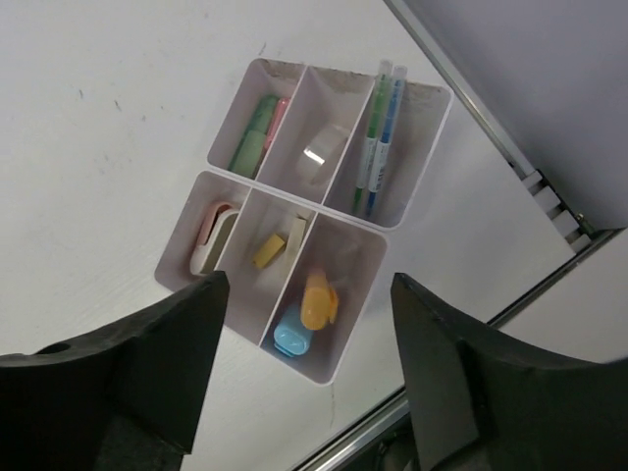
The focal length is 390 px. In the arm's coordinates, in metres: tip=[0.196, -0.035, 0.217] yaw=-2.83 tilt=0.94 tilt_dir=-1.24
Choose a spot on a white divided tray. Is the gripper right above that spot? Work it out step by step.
White divided tray: pixel (345, 244)
Going straight down, the gripper lands at: (320, 272)
Error right in the image ≈ 0.018 m
Error up in the image ≈ 0.021 m
Image right, in the arm's axes = (cos(yaw), sin(yaw)) = (cos(-2.83), sin(-2.83)) = (-0.952, -0.307)
Image up, in the arm's axes = (-sin(yaw), cos(yaw)) = (0.307, -0.952)
Move = error right × image right + error up × image up = 0.018 × (-0.952, -0.307) + 0.021 × (0.307, -0.952) = (-0.011, -0.026) m
New position = tip + move = (0.196, -0.035) + (-0.011, -0.026) = (0.185, -0.061) m
Length of the move = √((-0.011)² + (-0.026)²) = 0.028 m
Lined up (within 0.02 m)? 0.028 ≥ 0.02, so no
